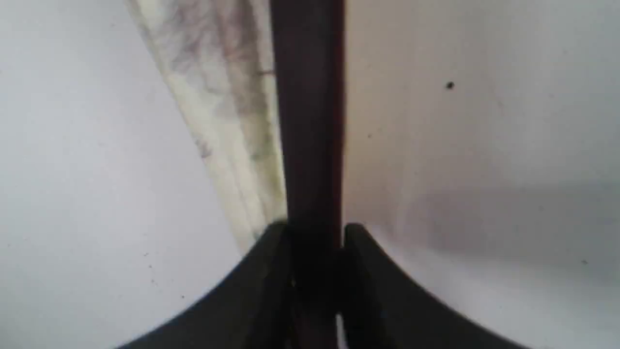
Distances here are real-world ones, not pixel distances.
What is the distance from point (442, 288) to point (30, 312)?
0.917 ft

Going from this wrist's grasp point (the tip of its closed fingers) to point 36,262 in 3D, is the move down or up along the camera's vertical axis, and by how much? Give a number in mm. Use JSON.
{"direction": "down", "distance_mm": 37}

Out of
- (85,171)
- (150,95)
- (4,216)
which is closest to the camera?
(150,95)

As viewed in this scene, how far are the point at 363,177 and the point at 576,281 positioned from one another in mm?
65

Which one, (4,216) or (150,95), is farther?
(4,216)

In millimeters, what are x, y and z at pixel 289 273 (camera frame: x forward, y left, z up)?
(106, 6, -30)

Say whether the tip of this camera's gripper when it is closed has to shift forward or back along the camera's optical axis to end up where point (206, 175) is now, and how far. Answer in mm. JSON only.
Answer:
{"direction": "forward", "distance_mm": 46}

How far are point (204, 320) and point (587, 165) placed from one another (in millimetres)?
94

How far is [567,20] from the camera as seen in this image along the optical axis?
97 millimetres

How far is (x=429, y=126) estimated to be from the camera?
0.394ft

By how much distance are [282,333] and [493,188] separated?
0.07 metres

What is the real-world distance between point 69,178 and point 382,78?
0.539ft

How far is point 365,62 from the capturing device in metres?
0.12

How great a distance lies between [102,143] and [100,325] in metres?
0.13

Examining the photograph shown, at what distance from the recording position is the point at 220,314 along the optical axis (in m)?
0.07

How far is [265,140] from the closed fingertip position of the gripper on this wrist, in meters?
0.04

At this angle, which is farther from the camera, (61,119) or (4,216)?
(4,216)

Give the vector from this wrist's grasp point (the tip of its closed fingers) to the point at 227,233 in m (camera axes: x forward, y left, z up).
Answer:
(0.054, 0.034, -0.004)

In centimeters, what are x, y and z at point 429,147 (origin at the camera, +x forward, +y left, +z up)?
(12.2, -3.3, 0.0)

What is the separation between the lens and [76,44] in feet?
0.57

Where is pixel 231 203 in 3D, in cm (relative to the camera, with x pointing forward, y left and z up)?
(16.7, 3.1, -2.1)

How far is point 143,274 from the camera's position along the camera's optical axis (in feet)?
0.70

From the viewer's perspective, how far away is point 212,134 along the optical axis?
0.512 feet

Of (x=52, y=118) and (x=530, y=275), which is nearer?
(x=530, y=275)

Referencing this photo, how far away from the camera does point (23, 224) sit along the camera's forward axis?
24.6cm

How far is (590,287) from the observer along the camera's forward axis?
0.12m

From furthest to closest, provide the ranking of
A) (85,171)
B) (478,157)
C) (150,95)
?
1. (85,171)
2. (150,95)
3. (478,157)
